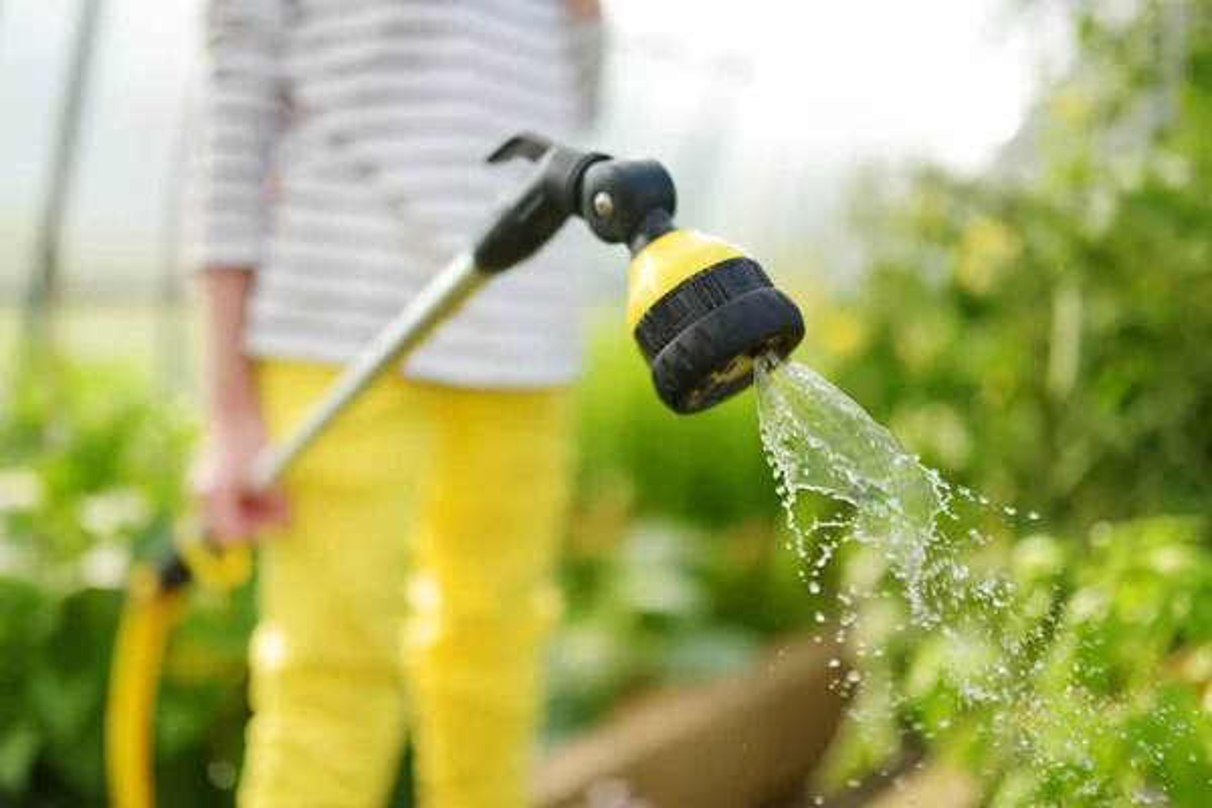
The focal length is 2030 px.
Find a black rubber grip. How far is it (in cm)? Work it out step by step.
Position in the image: (724, 348)
Endpoints: (657, 394), (792, 304)
Apparent size = √((792 − 657)² + (394 − 304)²) = 162 px
Actual size ≈ 7.2 cm
Depth = focal length × actual size / apparent size = 2030 × 7.2 / 162 = 90.2 cm
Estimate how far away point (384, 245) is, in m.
1.28
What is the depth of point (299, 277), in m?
1.28
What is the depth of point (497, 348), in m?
1.32
